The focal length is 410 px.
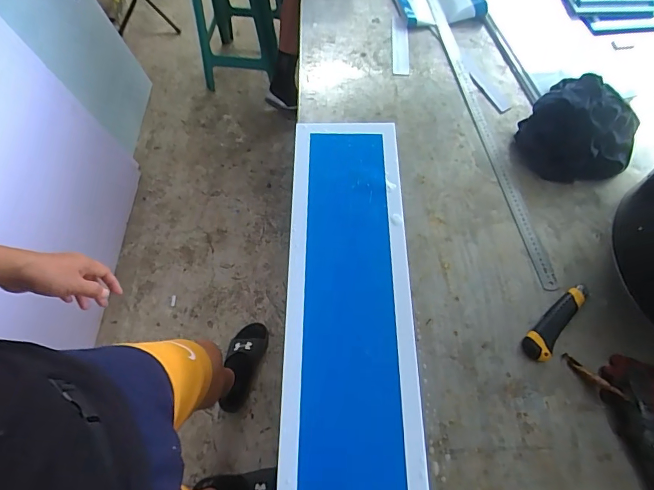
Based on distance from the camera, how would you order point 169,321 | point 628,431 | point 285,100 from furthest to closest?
point 285,100 > point 169,321 > point 628,431

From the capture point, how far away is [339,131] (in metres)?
0.843

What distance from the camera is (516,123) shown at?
84.4 centimetres

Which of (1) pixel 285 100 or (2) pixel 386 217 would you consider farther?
(1) pixel 285 100

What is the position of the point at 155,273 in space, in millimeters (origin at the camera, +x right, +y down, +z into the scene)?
(-617, 104, 1475)

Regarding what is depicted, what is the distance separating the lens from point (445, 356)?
62.5 centimetres

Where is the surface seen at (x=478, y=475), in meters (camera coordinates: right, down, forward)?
(0.203, 0.308, 0.549)

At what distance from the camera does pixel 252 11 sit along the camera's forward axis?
1.840 metres

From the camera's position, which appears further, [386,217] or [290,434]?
[386,217]

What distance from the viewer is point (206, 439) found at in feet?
4.072

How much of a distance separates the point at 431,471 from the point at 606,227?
1.696 feet

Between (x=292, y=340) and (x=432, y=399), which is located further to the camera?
(x=292, y=340)

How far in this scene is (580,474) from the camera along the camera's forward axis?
21.61 inches

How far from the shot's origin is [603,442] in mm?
566

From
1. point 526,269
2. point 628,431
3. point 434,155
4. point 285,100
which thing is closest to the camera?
point 628,431

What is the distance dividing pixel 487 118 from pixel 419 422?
24.51 inches

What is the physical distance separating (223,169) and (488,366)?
53.34 inches

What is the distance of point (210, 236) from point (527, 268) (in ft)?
3.803

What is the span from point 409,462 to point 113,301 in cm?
125.0

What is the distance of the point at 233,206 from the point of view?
1.599 meters

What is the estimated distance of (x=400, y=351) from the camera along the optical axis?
628 millimetres

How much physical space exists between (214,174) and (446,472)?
4.656 feet

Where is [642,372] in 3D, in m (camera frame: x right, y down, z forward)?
(0.463, 0.187, 0.603)
